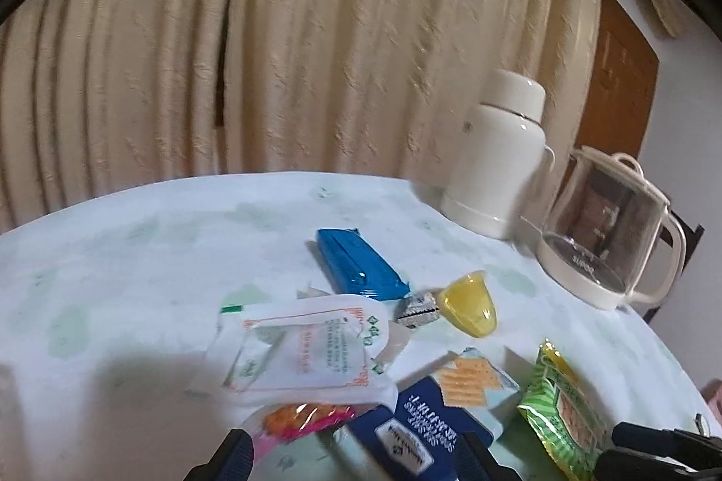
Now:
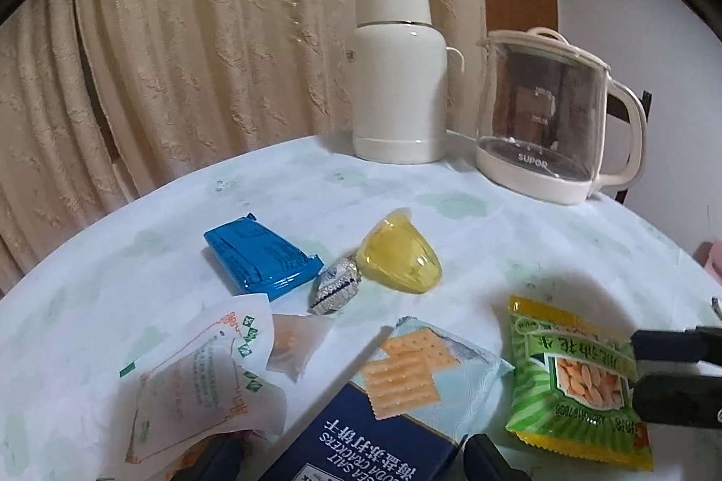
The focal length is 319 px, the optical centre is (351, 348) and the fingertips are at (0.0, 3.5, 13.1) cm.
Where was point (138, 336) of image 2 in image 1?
[237, 288]
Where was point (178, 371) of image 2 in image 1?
[309, 335]
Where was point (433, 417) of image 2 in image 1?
[481, 415]
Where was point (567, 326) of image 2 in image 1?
[573, 381]
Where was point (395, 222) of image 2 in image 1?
[475, 279]
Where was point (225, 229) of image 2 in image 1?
[336, 233]
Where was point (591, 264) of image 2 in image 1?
[603, 358]
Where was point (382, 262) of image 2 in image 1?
[457, 305]
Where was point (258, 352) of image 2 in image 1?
[376, 345]
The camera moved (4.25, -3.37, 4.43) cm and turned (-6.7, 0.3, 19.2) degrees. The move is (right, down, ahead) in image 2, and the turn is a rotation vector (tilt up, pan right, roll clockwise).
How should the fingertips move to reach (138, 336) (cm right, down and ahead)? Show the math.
In image 1: (237, 288)
Lens distortion: too large to triangulate
Depth by eye ~ 18.3 cm
Right of the camera ~ -14.6 cm
Down from the camera ~ -0.8 cm
From the fingertips = (right, down, depth) - fingertips = (-14.6, -0.8, 18.3) - (0.0, 3.5, 13.1) = (-14.6, -4.3, 5.2) cm
Between the fingers? no
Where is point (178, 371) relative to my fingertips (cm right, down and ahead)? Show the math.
In image 1: (309, 335)
Lens distortion: too large to triangulate
Depth by eye ~ 13.8 cm
Right of the camera ~ -8.4 cm
Down from the camera ~ 1.1 cm
From the fingertips = (right, down, depth) - fingertips = (-8.4, 1.1, 13.8) - (0.0, 3.5, 13.1) = (-8.4, -2.4, 0.7) cm
Between the fingers? no
